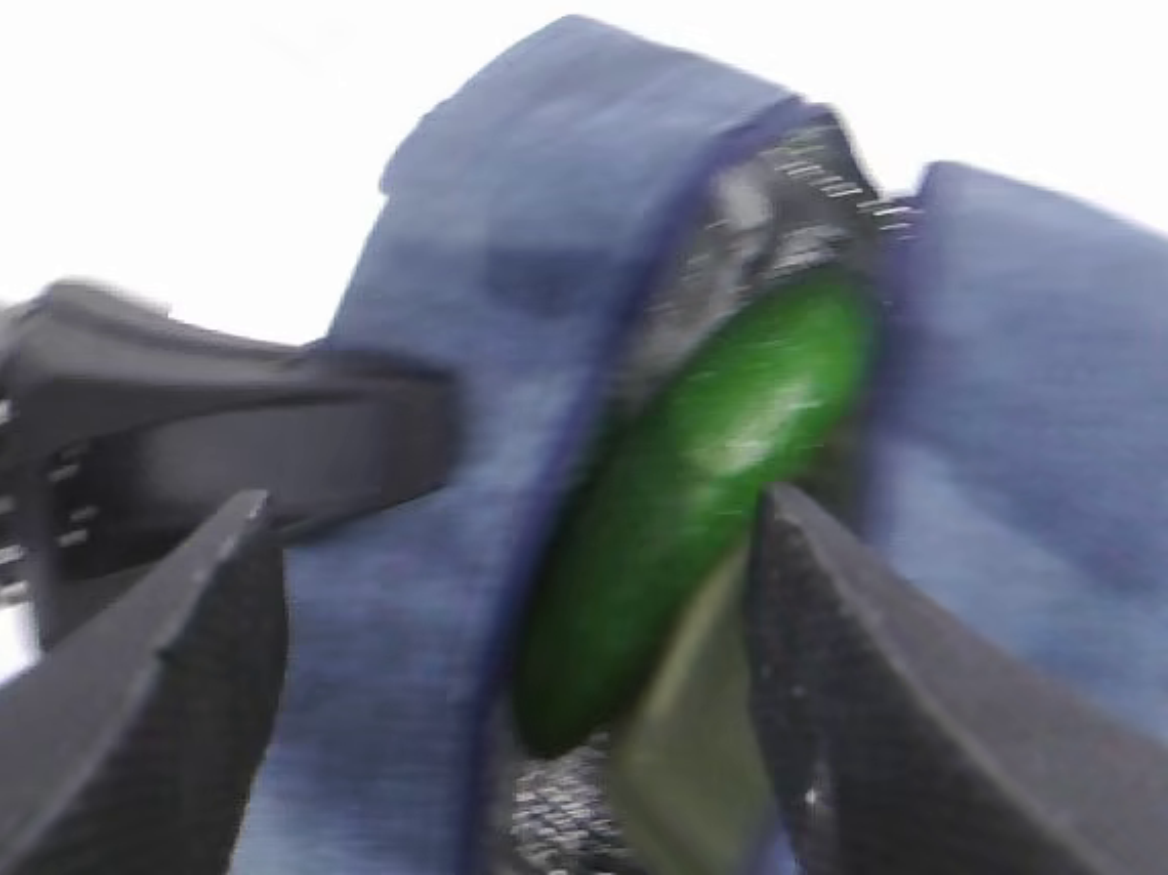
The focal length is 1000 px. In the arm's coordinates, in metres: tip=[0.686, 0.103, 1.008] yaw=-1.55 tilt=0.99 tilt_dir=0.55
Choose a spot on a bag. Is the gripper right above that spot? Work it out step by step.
Bag: pixel (421, 507)
Going straight down, the gripper lands at: (668, 593)
Gap right in the picture ~ -0.039 m
Gap up in the picture ~ 0.017 m
Picture right, in the arm's axes = (cos(yaw), sin(yaw)) = (cos(-1.55), sin(-1.55)) = (0.021, -1.000)
Picture up, in the arm's axes = (-sin(yaw), cos(yaw)) = (1.000, 0.021)
Move = gap right * picture right + gap up * picture up = -0.039 * (0.021, -1.000) + 0.017 * (1.000, 0.021) = (0.016, 0.039) m
Goal = tip + move = (0.686, 0.103) + (0.016, 0.039) = (0.702, 0.142) m
Distance to move = sqrt(0.016**2 + 0.039**2) = 0.042 m
Lined up (within 0.02 m)? 0.042 >= 0.02, so no
